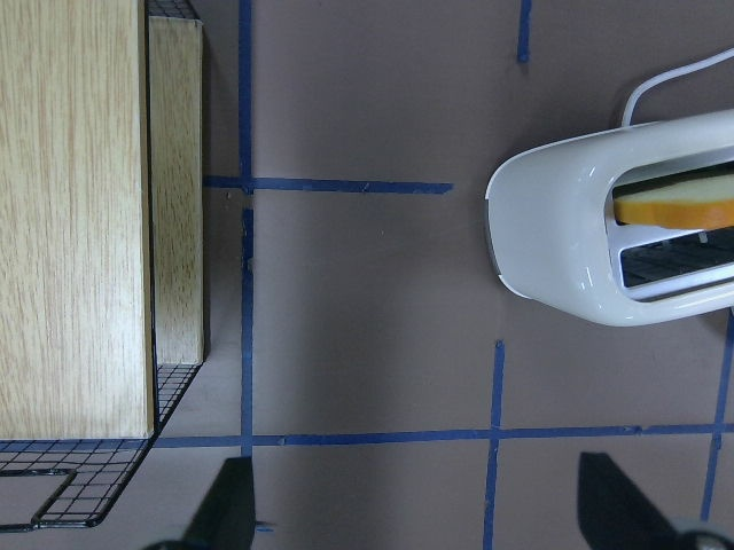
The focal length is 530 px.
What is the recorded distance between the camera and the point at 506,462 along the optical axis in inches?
20.78

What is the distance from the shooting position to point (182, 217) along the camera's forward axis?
0.44 m

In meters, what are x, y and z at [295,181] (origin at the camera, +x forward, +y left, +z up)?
(0.463, 0.065, 0.083)

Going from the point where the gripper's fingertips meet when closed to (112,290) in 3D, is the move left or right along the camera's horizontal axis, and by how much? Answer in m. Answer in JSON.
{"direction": "left", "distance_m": 0.151}

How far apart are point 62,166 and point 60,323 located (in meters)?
0.08

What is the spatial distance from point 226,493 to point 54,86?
0.24 metres

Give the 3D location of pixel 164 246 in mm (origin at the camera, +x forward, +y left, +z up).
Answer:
(443, 171, 25)

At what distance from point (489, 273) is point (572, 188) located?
17.0cm

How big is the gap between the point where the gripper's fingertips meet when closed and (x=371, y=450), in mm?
366

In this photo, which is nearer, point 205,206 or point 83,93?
point 83,93

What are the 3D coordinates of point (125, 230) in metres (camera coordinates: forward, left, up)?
(0.283, 0.130, 0.025)

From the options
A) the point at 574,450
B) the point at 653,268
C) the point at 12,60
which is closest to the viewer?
the point at 12,60

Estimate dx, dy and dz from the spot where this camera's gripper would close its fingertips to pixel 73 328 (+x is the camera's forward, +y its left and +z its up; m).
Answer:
(0.127, 0.172, 0.030)

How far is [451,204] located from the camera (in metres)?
0.48

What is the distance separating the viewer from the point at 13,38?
26.4cm

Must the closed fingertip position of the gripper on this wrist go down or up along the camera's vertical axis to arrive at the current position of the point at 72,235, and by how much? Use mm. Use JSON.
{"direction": "up", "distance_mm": 79}

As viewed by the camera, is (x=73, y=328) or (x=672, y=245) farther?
(x=672, y=245)

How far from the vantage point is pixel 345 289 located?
0.48 meters

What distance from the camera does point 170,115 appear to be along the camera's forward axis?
430mm

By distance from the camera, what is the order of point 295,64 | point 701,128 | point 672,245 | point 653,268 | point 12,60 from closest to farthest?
1. point 12,60
2. point 701,128
3. point 653,268
4. point 672,245
5. point 295,64

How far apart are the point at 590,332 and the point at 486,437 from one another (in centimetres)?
14.3

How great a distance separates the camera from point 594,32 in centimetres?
47.6

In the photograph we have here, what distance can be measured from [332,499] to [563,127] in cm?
41.1

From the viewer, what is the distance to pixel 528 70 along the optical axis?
0.47 m

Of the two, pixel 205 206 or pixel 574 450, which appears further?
pixel 574 450

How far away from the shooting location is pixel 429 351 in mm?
502

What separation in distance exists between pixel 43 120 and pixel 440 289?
1.101 feet
